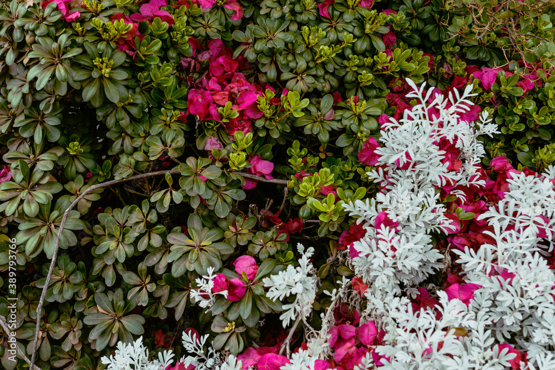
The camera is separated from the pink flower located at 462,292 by 68.4 cm.
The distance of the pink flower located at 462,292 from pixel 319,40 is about 46.2 cm.
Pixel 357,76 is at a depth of 87.2 cm.
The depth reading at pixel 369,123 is 82.4 cm.
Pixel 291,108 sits 79.5 cm from the camera.
